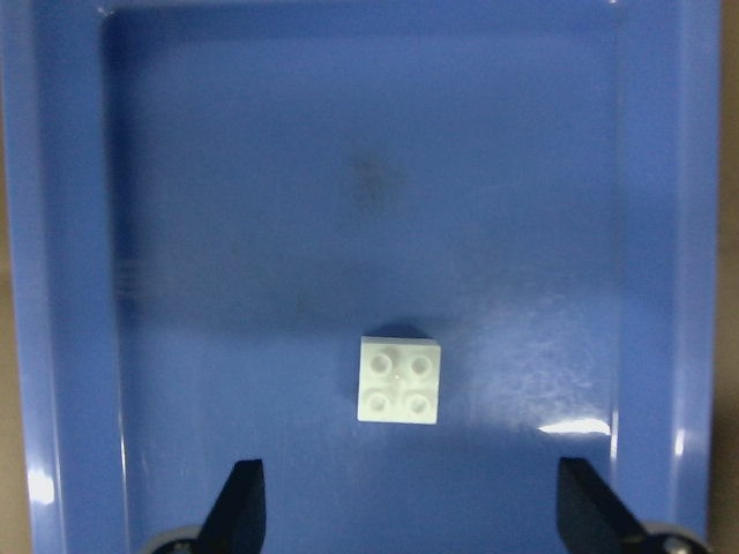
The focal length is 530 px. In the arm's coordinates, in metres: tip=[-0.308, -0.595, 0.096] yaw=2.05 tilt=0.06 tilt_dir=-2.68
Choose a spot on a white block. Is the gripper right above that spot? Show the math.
White block: pixel (398, 368)
Going straight down, the gripper lands at: (400, 400)
Error right in the picture ≈ -0.001 m
Error up in the picture ≈ 0.014 m
Picture right, in the arm's axes = (cos(yaw), sin(yaw)) = (cos(2.05), sin(2.05)) = (-0.461, 0.887)
Picture up, in the arm's axes = (-sin(yaw), cos(yaw)) = (-0.887, -0.461)
Move = error right · picture right + error up · picture up = -0.001 · (-0.461, 0.887) + 0.014 · (-0.887, -0.461) = (-0.012, -0.007) m
Goal = tip + move = (-0.308, -0.595) + (-0.012, -0.007) = (-0.320, -0.602) m
Length of the move = √((-0.012)² + (-0.007)²) = 0.014 m
Lined up (within 0.02 m)? 0.014 < 0.02, so yes
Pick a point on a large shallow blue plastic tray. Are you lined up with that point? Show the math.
Large shallow blue plastic tray: pixel (255, 185)
Going straight down, the gripper lands at: (400, 400)
Error right in the picture ≈ -0.066 m
Error up in the picture ≈ 0.099 m
Picture right, in the arm's axes = (cos(yaw), sin(yaw)) = (cos(2.05), sin(2.05)) = (-0.461, 0.887)
Picture up, in the arm's axes = (-sin(yaw), cos(yaw)) = (-0.887, -0.461)
Move = error right · picture right + error up · picture up = -0.066 · (-0.461, 0.887) + 0.099 · (-0.887, -0.461) = (-0.057, -0.104) m
Goal = tip + move = (-0.308, -0.595) + (-0.057, -0.104) = (-0.365, -0.699) m
Length of the move = √((-0.057)² + (-0.104)²) = 0.119 m
Lined up (within 0.02 m)? 0.119 ≥ 0.02, so no
